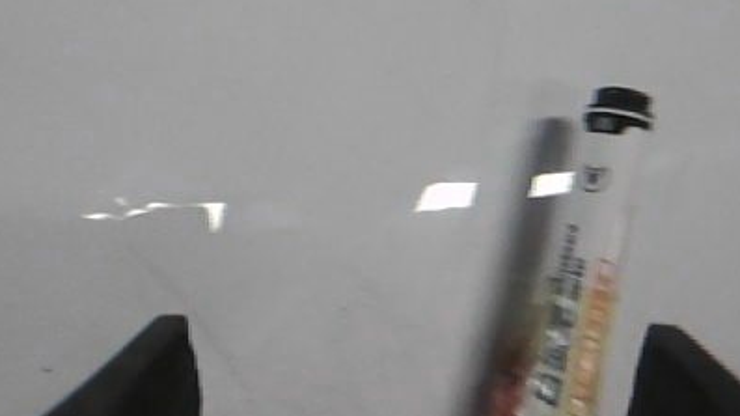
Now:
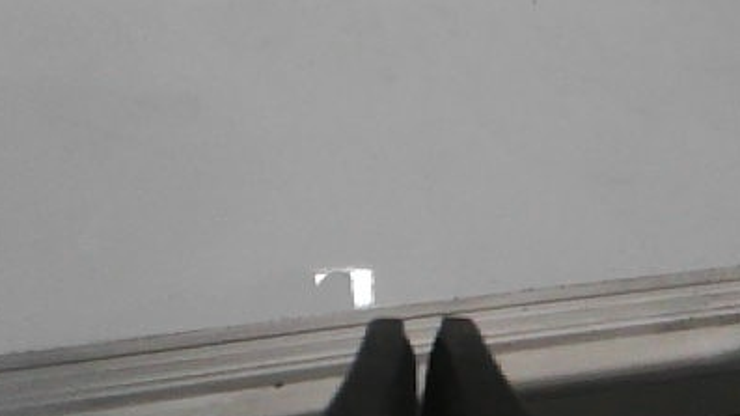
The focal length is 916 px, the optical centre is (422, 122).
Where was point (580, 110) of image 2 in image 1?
out of view
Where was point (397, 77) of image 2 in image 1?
out of view
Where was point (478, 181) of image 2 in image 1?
out of view
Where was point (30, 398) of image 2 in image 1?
out of view
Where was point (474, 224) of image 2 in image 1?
out of view
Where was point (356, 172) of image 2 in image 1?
out of view
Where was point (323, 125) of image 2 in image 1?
out of view
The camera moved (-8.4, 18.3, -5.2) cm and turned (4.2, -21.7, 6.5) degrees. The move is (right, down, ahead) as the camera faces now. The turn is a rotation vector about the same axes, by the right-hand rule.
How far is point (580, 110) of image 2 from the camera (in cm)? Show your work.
In image 1: out of view, so can't triangulate
Estimated depth ≈ 17.8 cm
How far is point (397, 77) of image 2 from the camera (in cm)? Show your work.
In image 1: out of view, so can't triangulate
Estimated depth ≈ 17.1 cm
